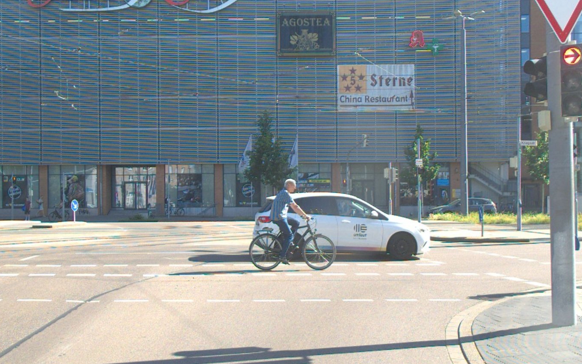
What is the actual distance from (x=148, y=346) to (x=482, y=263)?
34.5 feet

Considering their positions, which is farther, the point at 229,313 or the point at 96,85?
the point at 96,85

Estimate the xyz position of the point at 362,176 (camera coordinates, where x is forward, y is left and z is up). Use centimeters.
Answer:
(6579, -672, 47)

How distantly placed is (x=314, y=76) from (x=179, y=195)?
16.0 meters

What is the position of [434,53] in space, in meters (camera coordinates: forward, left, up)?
(63.38, -12.86, 11.01)

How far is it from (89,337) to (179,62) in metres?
57.1

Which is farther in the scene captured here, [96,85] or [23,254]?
[96,85]

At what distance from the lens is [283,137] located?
62.9 meters

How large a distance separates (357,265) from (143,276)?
486cm

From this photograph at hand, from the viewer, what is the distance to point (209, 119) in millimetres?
62796

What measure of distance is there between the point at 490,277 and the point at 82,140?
54166mm

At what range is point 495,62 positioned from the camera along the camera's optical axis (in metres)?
65.8

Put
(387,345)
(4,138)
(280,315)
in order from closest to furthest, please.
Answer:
1. (387,345)
2. (280,315)
3. (4,138)

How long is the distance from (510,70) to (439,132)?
26.8 ft

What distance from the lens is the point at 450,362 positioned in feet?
21.9

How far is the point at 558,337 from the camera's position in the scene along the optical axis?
25.2 ft

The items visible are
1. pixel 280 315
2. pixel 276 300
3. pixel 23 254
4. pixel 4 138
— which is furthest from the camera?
pixel 4 138

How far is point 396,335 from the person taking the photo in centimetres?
793

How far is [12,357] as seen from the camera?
6566 millimetres

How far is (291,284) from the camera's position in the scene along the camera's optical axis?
11959mm

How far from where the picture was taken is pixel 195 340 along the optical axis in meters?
7.35

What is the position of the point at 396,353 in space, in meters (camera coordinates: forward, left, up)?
(7.25, -1.10, -1.70)
